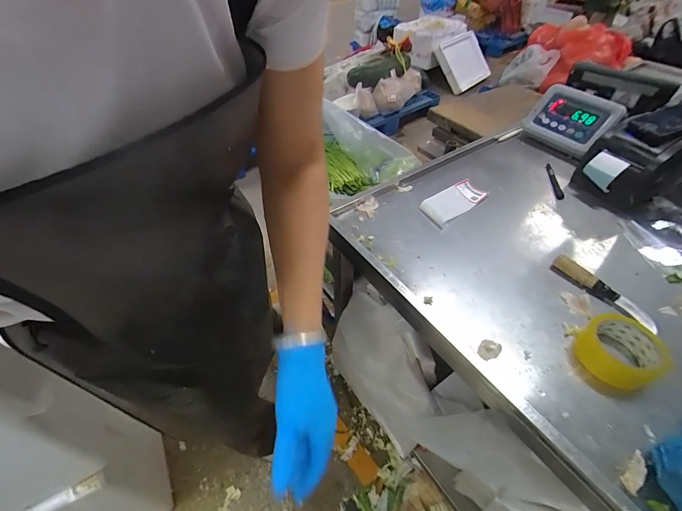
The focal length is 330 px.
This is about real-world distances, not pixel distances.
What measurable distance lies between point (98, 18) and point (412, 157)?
853mm

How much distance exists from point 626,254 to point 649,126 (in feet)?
0.998

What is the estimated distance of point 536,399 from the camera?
46.6 cm

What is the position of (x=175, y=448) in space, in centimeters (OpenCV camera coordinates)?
(-55.8, 65.3, 110.7)

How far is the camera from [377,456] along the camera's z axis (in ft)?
3.587

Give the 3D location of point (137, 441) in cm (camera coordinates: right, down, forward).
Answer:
(-58.1, 53.2, 93.7)

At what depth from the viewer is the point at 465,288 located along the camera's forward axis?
0.582 m

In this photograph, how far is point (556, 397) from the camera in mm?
467

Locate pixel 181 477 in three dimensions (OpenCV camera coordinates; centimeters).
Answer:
(-51.5, 71.7, 105.9)

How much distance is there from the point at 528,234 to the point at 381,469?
2.836ft

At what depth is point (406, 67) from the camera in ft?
7.845

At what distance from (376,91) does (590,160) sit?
1847mm

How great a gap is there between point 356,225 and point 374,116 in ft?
6.180

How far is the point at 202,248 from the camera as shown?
1.296ft

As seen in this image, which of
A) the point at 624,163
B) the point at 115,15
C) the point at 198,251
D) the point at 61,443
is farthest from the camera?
the point at 624,163

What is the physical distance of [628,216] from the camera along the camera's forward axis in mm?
682

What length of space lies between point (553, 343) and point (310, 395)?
1.328ft

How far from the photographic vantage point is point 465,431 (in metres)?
0.629

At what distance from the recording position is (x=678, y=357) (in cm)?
51.4

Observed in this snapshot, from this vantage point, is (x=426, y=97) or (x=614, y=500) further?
(x=426, y=97)

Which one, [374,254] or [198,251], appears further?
[374,254]

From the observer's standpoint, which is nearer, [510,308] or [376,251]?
[510,308]

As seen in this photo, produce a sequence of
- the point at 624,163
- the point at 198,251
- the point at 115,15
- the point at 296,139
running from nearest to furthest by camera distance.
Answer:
the point at 115,15, the point at 296,139, the point at 198,251, the point at 624,163
